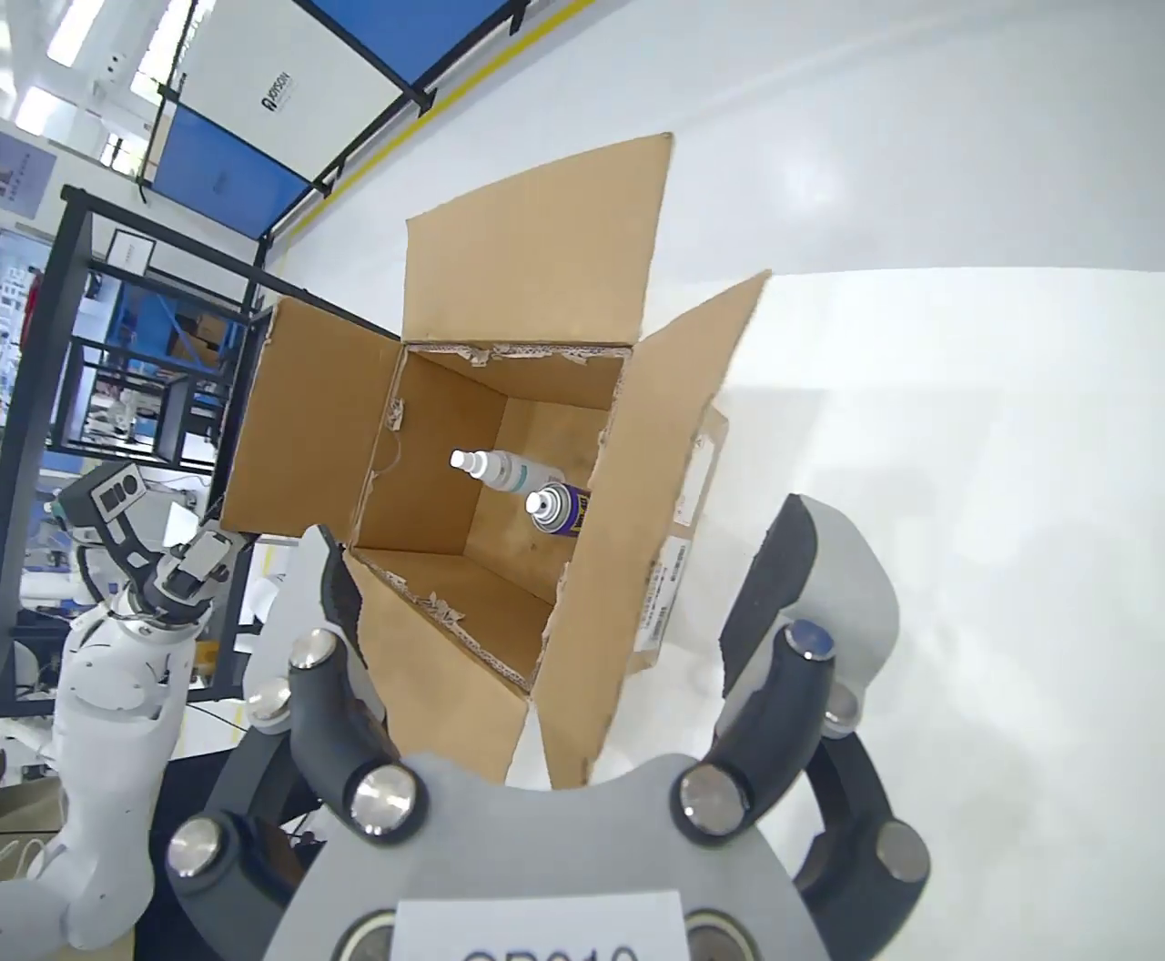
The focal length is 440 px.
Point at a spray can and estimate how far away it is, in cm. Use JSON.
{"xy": [556, 509], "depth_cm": 36.4}
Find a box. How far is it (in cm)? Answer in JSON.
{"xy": [483, 619], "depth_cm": 38.0}
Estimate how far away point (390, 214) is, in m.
2.536
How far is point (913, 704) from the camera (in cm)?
27.0
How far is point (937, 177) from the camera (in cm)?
83.9
